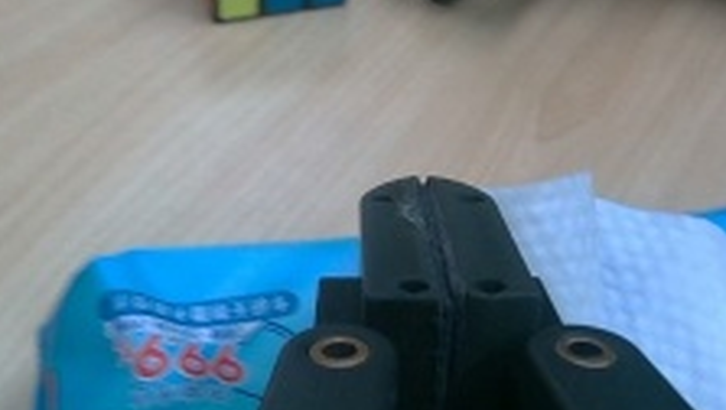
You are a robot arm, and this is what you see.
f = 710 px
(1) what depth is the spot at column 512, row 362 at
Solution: Roughly 7.9 cm from the viewpoint.
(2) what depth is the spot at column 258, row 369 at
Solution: Roughly 13.4 cm from the viewpoint.
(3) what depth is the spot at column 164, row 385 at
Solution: Roughly 12.8 cm from the viewpoint.
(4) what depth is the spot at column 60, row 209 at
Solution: Roughly 22.2 cm from the viewpoint.
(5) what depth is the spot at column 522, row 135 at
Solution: Roughly 26.7 cm from the viewpoint.
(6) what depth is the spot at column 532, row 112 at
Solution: Roughly 27.4 cm from the viewpoint.
